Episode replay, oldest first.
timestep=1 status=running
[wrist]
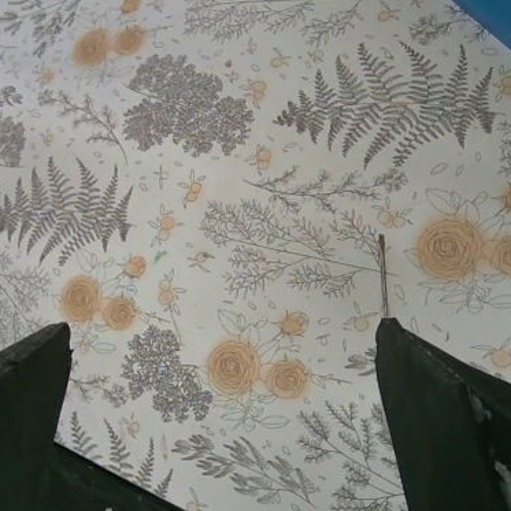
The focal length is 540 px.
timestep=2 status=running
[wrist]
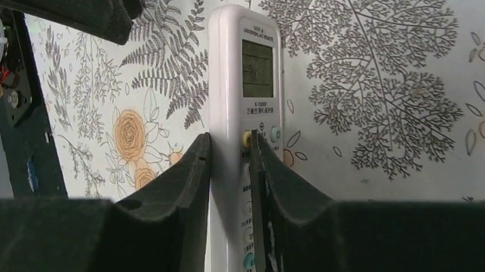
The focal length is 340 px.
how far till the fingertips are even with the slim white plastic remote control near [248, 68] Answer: 24 millimetres
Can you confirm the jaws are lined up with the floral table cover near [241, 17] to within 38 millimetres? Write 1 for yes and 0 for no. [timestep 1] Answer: 0
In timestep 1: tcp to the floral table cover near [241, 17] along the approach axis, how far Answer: 371 millimetres
